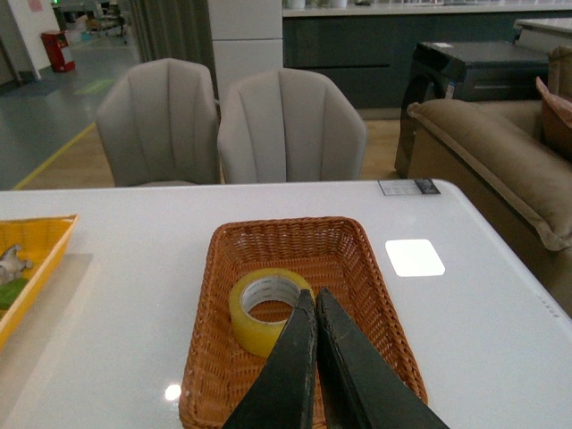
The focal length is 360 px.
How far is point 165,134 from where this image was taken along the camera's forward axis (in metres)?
1.39

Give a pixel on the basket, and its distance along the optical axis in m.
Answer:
(357, 269), 0.542 m

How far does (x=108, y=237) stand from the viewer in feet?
2.27

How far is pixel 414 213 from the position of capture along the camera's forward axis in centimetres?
76.3

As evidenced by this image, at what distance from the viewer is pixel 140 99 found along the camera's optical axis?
1.33m

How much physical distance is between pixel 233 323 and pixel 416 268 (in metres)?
0.34

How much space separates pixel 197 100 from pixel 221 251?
889 mm

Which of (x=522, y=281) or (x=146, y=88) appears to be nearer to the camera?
(x=522, y=281)

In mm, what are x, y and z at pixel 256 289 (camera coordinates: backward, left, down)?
(-493, 42, 98)

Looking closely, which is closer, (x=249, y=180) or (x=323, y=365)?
(x=323, y=365)

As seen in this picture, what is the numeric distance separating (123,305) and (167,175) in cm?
100.6

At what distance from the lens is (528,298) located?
0.57 m

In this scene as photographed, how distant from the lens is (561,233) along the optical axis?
0.87 m

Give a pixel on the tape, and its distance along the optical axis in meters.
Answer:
(252, 323), 0.427 meters

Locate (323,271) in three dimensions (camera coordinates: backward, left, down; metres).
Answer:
(-0.580, -0.060, 0.086)

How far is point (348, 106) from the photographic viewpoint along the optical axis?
3.647 feet

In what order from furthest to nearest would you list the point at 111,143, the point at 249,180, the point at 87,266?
the point at 111,143, the point at 249,180, the point at 87,266

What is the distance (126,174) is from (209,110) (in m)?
0.45

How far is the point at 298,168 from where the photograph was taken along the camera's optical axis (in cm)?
121.9
